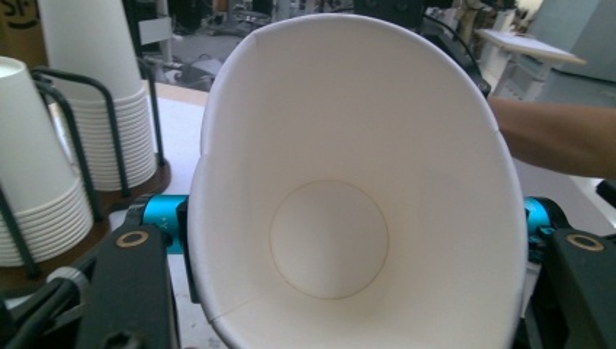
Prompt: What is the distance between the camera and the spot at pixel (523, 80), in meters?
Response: Around 3.394 m

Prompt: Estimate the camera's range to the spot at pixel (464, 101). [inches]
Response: Around 3.3 in

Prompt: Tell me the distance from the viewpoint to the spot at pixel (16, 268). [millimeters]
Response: Around 234 mm

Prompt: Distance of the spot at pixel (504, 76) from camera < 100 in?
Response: No

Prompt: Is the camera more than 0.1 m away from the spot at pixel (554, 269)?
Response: No

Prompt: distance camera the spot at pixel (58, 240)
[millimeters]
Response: Around 245 mm

